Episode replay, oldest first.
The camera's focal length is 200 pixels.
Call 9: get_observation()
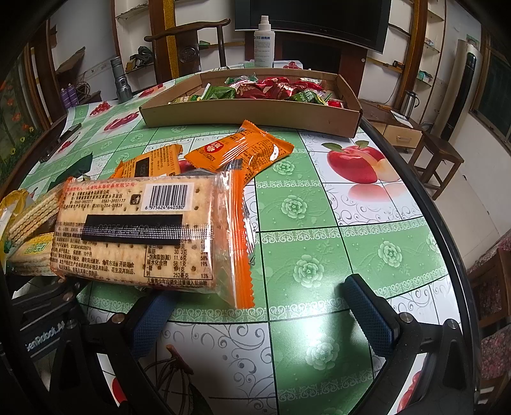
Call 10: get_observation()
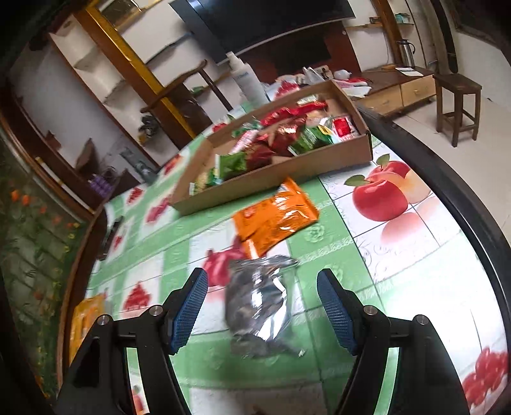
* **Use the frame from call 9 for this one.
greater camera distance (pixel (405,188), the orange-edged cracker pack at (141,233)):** pixel (405,188)
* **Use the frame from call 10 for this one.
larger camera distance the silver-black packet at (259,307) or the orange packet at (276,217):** orange packet
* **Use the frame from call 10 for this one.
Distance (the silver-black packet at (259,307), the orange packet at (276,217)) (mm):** 87
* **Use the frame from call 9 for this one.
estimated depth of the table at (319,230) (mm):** 135
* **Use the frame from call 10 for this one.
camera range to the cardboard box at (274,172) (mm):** 216
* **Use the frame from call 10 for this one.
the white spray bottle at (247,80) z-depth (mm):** 337
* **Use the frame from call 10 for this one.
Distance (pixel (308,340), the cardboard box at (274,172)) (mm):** 171
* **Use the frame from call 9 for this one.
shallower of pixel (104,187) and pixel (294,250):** pixel (104,187)
